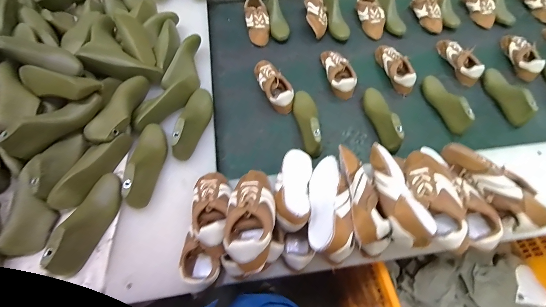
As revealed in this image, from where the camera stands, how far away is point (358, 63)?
958mm

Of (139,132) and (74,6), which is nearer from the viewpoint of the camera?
(139,132)

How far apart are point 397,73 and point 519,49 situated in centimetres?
50.2

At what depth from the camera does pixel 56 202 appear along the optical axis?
589 millimetres

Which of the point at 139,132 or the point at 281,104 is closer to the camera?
the point at 139,132

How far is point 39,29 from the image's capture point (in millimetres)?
726

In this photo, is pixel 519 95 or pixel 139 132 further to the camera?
pixel 519 95

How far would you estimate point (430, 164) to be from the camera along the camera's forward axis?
59.5 centimetres

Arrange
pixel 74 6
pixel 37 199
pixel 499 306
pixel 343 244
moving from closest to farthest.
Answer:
pixel 343 244 < pixel 37 199 < pixel 499 306 < pixel 74 6

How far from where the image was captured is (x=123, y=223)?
60.8 centimetres

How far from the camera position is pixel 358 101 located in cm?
88.9

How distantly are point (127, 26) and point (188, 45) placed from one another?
0.612 ft

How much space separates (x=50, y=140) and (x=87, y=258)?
29.8cm

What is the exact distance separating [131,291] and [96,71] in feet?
1.854

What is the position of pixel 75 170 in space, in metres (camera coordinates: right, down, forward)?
(-0.450, 0.039, 0.602)

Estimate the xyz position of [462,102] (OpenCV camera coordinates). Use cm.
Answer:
(57.2, -15.5, 79.7)

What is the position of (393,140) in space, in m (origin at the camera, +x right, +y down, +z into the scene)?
(0.343, -0.038, 0.753)

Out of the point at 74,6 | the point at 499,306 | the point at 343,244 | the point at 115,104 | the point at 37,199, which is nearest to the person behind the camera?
the point at 343,244

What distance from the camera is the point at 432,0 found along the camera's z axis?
1.078m

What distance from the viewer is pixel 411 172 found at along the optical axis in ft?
1.953

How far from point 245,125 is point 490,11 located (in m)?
1.149

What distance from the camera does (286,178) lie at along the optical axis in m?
0.587

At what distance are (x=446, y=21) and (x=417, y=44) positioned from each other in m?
0.157
